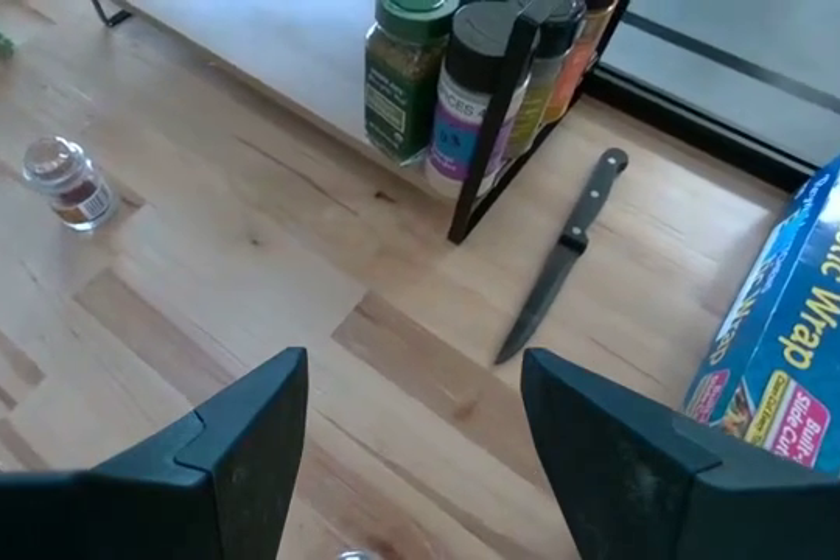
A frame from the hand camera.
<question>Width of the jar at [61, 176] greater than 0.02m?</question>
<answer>yes</answer>
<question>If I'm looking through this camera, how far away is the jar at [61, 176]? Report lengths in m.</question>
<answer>0.329m.</answer>
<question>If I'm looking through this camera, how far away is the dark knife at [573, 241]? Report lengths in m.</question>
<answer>Close to 0.362m.</answer>
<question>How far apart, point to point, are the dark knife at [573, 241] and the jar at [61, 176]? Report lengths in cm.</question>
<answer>~35.4cm</answer>
